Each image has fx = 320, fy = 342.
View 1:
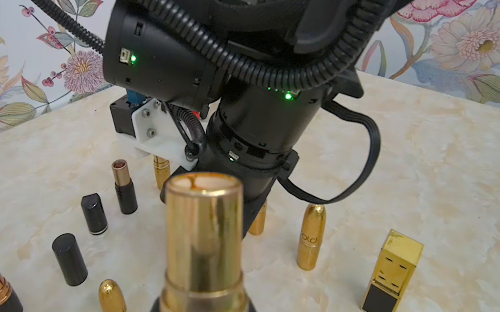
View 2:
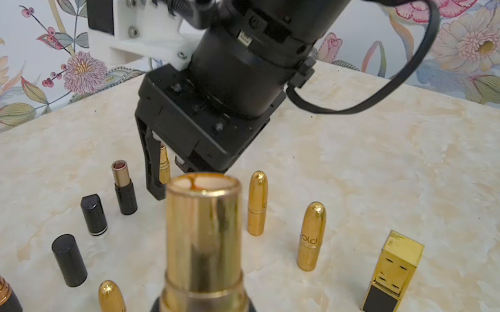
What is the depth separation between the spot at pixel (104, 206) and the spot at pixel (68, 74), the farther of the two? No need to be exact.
8 inches
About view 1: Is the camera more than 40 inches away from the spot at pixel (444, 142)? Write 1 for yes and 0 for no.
0
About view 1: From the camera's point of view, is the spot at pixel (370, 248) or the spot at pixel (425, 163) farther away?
the spot at pixel (425, 163)
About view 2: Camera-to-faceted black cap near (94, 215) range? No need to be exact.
13 inches
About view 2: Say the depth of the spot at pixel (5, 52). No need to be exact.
18 inches
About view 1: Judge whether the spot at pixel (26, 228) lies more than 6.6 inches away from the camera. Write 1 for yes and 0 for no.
1
